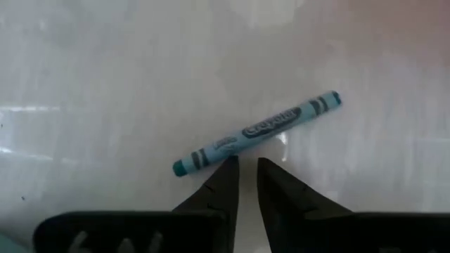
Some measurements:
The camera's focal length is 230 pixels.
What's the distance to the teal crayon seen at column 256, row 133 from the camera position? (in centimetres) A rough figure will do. 11
